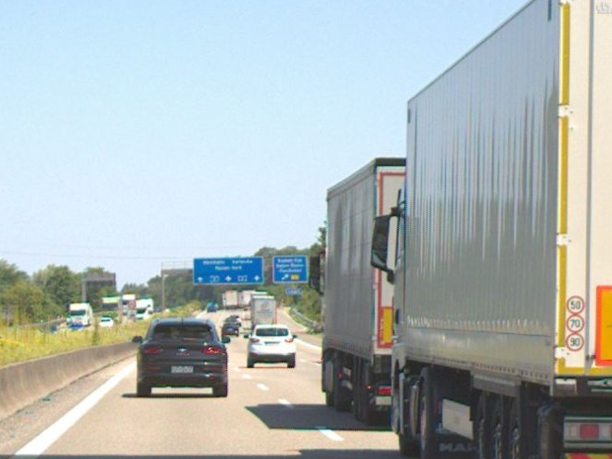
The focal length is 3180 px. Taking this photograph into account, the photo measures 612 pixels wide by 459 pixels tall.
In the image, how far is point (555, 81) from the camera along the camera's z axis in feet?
80.6

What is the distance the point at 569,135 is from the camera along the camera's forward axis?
78.1 feet

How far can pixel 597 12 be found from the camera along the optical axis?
2226 cm

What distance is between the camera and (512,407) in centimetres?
2823

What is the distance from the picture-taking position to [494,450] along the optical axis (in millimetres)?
32260

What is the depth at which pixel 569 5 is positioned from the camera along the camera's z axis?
79.0 ft

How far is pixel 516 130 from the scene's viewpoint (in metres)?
27.6

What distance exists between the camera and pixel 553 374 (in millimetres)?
24685
